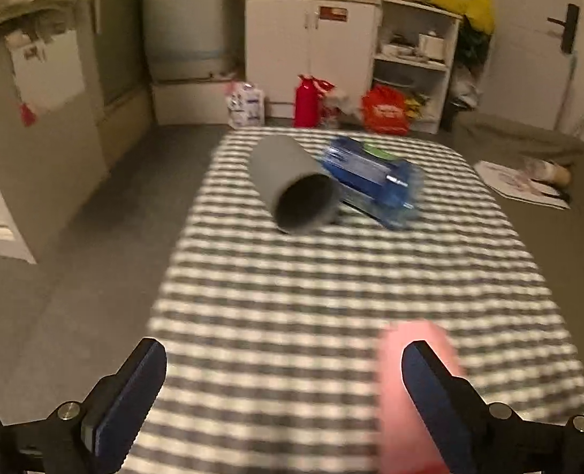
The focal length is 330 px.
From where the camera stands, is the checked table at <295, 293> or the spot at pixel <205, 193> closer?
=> The checked table at <295, 293>.
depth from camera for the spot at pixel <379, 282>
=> Approximately 290 mm.
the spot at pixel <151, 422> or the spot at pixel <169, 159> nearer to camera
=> The spot at pixel <151, 422> is closest.
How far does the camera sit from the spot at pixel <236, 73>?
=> The spot at pixel <236, 73> sits about 1749 mm away.
